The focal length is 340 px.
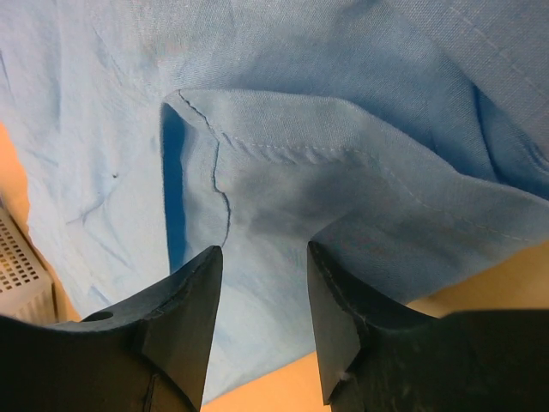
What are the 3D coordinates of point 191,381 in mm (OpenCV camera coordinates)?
(-25, 51, 99)

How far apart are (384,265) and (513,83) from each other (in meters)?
0.068

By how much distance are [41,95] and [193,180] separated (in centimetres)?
18.5

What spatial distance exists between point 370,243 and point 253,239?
6.2 centimetres

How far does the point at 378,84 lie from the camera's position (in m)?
0.091

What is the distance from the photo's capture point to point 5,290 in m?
0.558

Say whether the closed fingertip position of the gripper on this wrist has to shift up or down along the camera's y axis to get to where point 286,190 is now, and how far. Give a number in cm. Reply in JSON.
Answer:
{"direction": "up", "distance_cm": 2.6}

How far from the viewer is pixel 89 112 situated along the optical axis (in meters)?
0.227

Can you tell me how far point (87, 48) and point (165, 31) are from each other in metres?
0.094

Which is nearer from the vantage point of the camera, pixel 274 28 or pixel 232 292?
pixel 274 28

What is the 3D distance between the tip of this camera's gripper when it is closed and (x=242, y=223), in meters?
0.021

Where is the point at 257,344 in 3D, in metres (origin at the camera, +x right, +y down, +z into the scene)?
(-0.011, 0.081, 0.201)

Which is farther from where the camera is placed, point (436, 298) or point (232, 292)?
point (232, 292)

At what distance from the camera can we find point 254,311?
188mm

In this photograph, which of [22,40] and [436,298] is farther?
[22,40]

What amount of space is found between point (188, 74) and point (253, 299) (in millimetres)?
116

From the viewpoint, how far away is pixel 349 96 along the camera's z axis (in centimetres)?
9.9

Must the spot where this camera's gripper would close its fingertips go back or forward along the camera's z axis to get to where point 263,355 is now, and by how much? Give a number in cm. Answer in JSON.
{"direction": "forward", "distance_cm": 5.3}

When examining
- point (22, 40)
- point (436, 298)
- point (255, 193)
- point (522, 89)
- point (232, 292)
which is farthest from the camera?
point (22, 40)

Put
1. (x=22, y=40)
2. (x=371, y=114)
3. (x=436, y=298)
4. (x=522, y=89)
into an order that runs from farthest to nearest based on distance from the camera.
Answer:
(x=22, y=40) → (x=436, y=298) → (x=371, y=114) → (x=522, y=89)

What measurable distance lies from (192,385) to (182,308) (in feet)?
0.092

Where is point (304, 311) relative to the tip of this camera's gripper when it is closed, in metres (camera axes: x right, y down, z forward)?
(0.019, 0.030, 0.012)

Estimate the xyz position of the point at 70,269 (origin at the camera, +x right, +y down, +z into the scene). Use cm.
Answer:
(-28.3, 8.3, 46.3)

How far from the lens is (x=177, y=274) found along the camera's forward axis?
0.354ft

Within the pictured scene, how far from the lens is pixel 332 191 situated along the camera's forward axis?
12.0 centimetres

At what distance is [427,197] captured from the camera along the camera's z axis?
0.315 feet

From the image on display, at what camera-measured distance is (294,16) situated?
0.097 m
